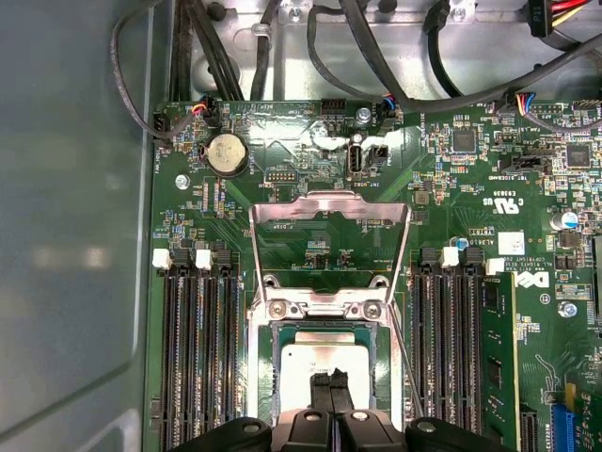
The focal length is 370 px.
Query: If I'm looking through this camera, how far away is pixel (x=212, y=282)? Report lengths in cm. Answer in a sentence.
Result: The picture puts pixel (x=212, y=282) at a depth of 18.5 cm.
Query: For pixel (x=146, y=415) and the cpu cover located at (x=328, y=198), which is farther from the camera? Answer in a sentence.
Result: For pixel (x=146, y=415) versus the cpu cover located at (x=328, y=198), the deeper object is pixel (x=146, y=415).
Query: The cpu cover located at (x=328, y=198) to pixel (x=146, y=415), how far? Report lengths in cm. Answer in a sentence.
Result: In the real scene, the cpu cover located at (x=328, y=198) and pixel (x=146, y=415) are separated by 14.4 cm, point to point.
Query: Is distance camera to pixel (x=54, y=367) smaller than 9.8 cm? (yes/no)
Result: no
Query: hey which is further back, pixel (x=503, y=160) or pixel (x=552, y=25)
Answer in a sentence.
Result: For pixel (x=503, y=160) versus pixel (x=552, y=25), the deeper object is pixel (x=503, y=160).
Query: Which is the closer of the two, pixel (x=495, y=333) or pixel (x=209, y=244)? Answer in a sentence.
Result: When pixel (x=495, y=333) and pixel (x=209, y=244) are compared by distance to the camera, the closer is pixel (x=495, y=333).
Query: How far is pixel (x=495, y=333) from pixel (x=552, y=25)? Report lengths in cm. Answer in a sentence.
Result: The actual distance between pixel (x=495, y=333) and pixel (x=552, y=25) is close to 13.9 cm.
